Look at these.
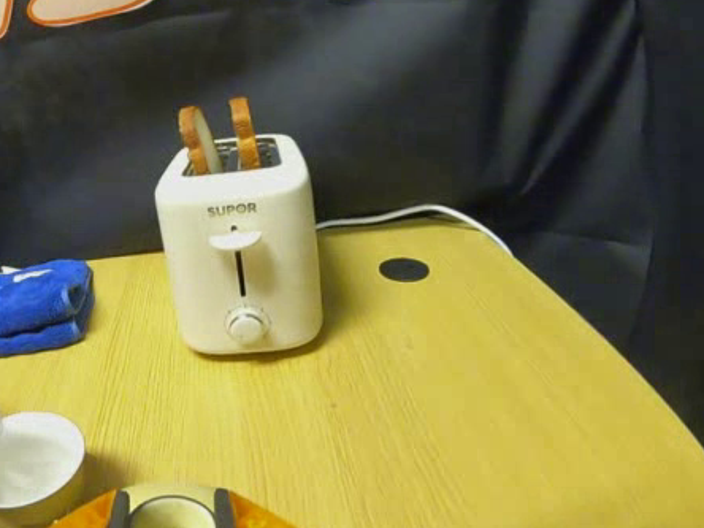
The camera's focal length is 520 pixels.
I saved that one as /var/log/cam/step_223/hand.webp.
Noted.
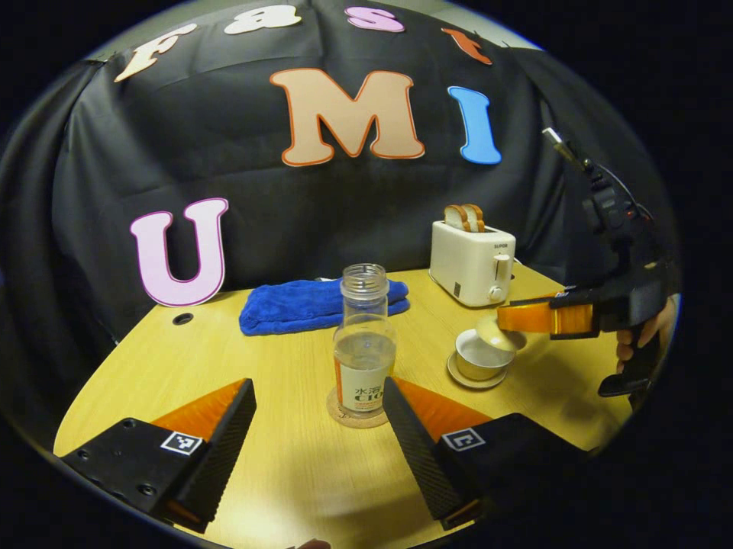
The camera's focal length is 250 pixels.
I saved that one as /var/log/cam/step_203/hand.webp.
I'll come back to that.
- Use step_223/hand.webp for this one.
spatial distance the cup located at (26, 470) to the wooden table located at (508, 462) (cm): 29.7
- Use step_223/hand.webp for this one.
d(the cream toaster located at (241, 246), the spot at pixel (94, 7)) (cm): 40.8
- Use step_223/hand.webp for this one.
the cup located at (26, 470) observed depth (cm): 22.2
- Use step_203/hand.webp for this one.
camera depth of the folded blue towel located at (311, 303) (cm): 44.4
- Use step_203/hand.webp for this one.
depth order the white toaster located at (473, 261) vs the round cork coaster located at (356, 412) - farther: white toaster
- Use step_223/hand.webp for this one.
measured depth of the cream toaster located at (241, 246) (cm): 35.1
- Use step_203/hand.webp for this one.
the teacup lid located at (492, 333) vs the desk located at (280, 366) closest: teacup lid
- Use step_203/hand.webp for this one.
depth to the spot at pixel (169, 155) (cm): 36.8
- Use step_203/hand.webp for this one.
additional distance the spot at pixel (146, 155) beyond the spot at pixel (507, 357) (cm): 8.5
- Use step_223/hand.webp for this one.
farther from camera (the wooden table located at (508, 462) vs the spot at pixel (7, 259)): spot at pixel (7, 259)
